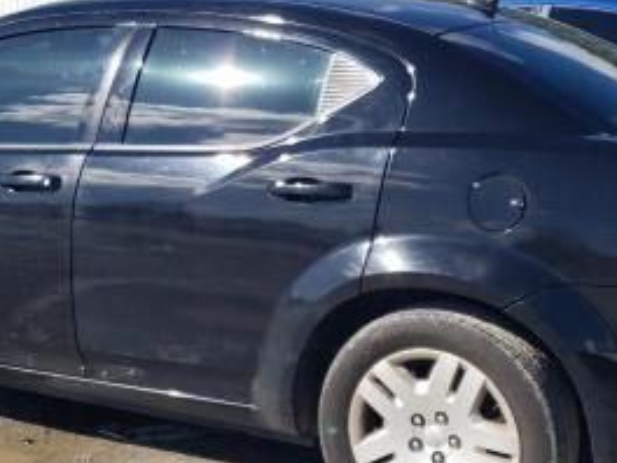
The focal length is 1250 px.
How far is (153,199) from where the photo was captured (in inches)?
158

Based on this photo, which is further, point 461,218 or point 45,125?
point 45,125

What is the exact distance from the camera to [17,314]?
4.33 meters

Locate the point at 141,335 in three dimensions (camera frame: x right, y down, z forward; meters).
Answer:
(-0.55, 0.34, 4.09)

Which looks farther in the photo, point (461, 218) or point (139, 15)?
point (139, 15)

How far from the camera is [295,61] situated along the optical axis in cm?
396

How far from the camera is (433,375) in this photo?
3579mm

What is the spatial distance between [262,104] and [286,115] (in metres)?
0.10

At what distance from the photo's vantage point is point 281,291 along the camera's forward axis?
12.4 ft

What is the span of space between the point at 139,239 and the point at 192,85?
537 mm

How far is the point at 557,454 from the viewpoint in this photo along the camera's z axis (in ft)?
11.3

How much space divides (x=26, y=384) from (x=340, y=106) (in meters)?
1.55

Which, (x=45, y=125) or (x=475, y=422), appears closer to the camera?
(x=475, y=422)

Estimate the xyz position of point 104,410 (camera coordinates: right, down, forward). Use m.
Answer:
(-0.83, 0.72, 5.03)

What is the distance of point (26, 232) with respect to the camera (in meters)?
4.25

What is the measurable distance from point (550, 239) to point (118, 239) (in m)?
1.43

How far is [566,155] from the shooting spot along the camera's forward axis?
138 inches

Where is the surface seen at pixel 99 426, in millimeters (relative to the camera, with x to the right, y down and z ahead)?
(-816, 761, 4862)

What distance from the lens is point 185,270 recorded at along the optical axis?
396 centimetres

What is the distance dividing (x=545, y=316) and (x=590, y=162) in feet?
1.46

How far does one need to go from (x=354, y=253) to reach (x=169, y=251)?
2.16 feet
